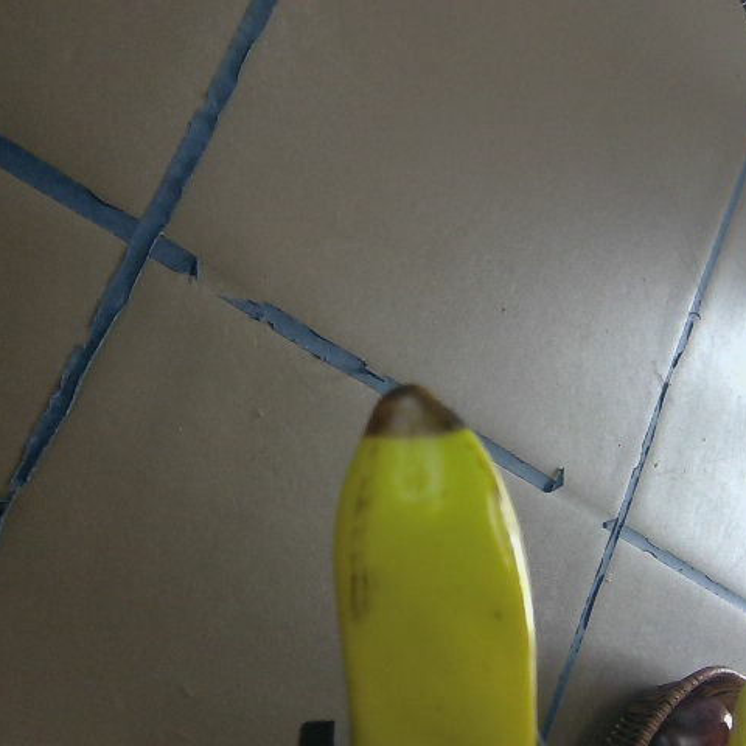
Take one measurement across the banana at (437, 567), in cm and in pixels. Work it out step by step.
Actual size ~ 3.7 cm
Endpoints: (336, 576), (524, 561)
Size in the image = sqrt((524 - 336)**2 + (576 - 561)**2) = 189 px
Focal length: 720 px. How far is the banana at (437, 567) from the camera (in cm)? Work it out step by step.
Depth = focal length * actual size / size in the image = 720 * 3.7 / 189 = 14.1 cm
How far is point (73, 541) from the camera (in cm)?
27.8
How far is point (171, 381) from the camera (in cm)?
29.5
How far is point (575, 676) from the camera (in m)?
0.51
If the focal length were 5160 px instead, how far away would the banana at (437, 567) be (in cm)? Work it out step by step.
Depth = focal length * actual size / size in the image = 5160 * 3.7 / 189 = 101.0 cm
